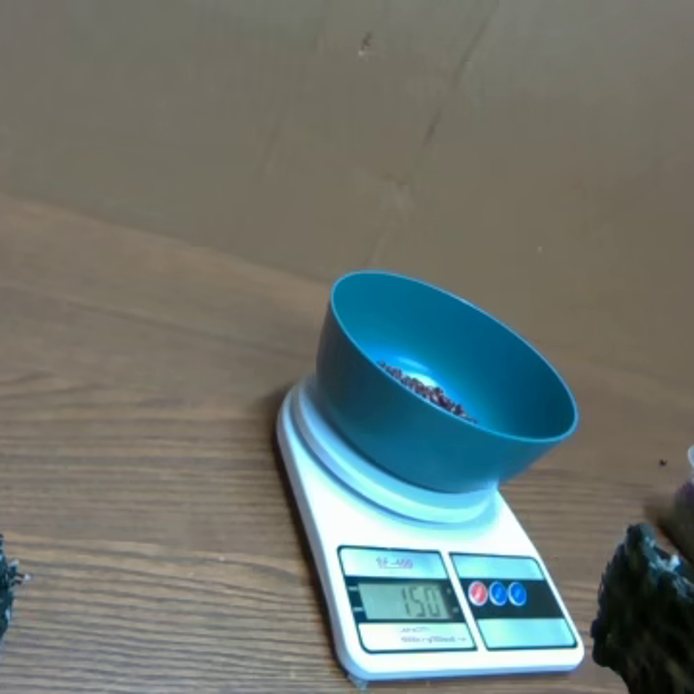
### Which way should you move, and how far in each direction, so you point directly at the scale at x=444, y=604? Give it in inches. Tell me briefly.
Just 3 inches to the right and 7 inches down.

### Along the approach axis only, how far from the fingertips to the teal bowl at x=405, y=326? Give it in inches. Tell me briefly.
14 inches.

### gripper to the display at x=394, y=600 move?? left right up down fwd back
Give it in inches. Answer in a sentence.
That's 2 inches to the right, 7 inches down and 6 inches forward.

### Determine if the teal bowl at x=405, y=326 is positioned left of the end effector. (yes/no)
No.

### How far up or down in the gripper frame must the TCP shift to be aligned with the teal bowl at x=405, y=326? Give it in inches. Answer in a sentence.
In the gripper frame, the vertical correction needed to align with the teal bowl at x=405, y=326 is 5 inches down.

